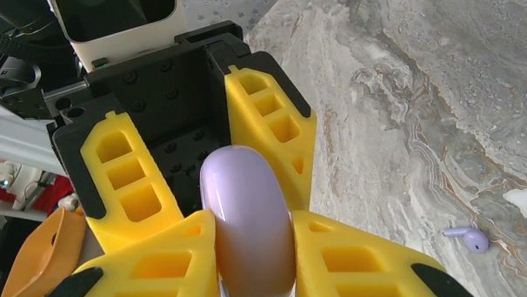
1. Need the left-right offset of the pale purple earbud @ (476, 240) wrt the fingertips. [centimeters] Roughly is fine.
right: 17 cm
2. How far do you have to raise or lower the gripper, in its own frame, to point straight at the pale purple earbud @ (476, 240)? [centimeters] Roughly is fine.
down: 14 cm
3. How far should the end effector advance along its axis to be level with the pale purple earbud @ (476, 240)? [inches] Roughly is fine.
5 in
